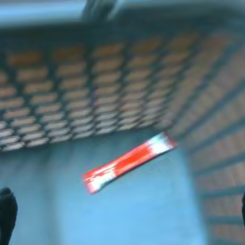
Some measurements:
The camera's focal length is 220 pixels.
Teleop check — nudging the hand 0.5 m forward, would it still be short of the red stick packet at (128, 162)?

no

